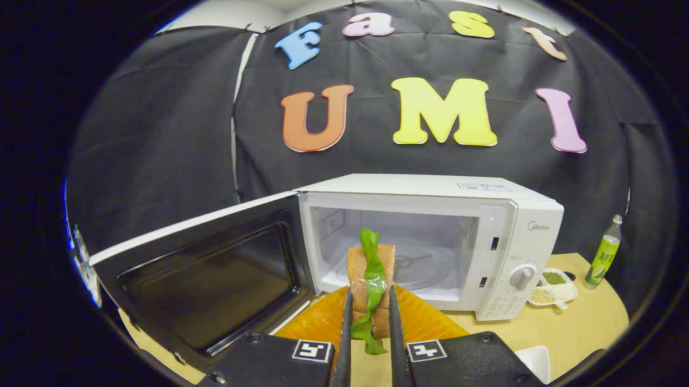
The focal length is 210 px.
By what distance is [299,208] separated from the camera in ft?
1.17

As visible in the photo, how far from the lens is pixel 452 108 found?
55.7cm

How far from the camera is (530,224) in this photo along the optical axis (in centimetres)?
17.7

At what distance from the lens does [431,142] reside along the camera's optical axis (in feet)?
1.97

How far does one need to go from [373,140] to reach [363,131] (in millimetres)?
52

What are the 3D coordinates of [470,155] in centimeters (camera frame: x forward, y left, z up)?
(55.4, -39.6, 14.7)

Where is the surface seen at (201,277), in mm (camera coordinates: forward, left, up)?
(189, 184, -113)

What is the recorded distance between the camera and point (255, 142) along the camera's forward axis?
2.764ft

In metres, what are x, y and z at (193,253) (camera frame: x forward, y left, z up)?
(0.185, 0.185, -0.075)

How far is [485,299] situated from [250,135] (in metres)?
1.03

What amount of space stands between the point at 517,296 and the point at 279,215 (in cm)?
41.5

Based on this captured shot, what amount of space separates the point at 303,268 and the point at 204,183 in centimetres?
64.2

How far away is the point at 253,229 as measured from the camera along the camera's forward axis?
0.905 ft

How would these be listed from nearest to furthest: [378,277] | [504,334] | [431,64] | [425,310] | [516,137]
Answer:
[425,310]
[378,277]
[504,334]
[516,137]
[431,64]

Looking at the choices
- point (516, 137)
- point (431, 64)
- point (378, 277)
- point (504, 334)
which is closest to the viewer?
point (378, 277)

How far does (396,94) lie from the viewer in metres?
0.61

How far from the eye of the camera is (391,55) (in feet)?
1.93

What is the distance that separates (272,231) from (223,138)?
0.71 m

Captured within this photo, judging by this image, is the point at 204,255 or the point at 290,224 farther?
the point at 290,224

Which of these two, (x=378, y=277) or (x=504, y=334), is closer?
(x=378, y=277)

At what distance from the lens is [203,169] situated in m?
0.69

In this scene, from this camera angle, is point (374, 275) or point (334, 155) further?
point (334, 155)

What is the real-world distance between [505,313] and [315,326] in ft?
1.10
